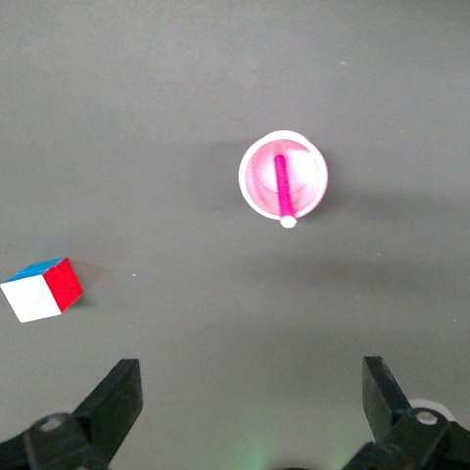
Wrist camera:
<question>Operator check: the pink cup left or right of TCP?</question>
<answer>right</answer>
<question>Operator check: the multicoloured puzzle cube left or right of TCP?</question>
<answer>left</answer>
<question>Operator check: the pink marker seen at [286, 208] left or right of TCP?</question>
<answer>right</answer>
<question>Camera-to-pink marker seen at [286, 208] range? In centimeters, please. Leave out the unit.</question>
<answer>39.6</answer>
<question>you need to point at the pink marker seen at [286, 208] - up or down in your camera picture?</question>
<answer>up</answer>
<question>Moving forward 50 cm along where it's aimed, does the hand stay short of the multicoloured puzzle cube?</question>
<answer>nope</answer>
